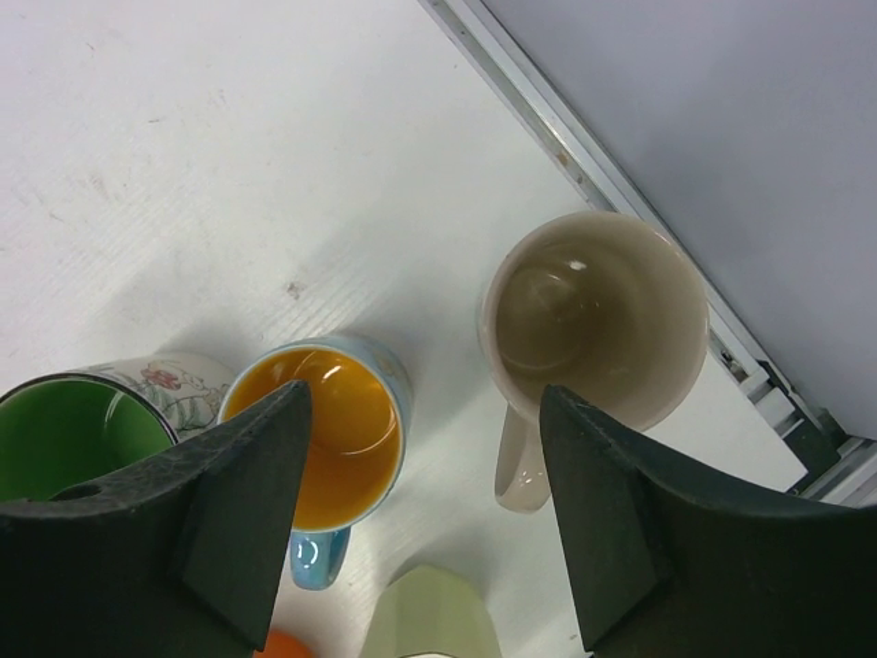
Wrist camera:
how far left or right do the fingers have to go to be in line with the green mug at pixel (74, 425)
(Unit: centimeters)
20.1 cm left.
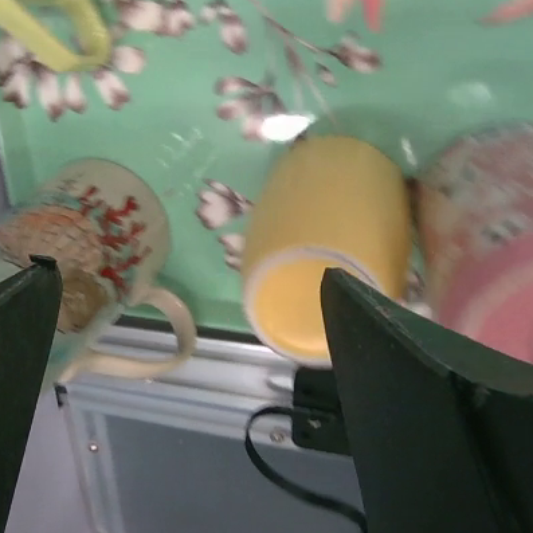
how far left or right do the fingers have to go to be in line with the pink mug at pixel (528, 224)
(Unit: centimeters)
10.9 cm right.
